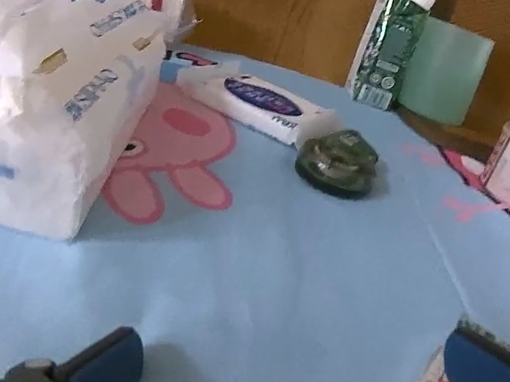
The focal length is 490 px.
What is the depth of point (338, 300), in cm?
20.1
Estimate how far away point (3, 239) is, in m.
0.16
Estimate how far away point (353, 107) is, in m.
0.44
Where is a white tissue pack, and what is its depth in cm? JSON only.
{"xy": [18, 118], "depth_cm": 14.2}
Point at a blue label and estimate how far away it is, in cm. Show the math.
Position in the image: (260, 97)
Edge pixels: (225, 85), (301, 111)
Apparent size = √((301 − 225)² + (111 − 85)²) = 80 px
True size ≈ 5.6 cm
Distance = focal length × true size ÷ apparent size = 490 × 5.6 ÷ 80 = 34.3 cm
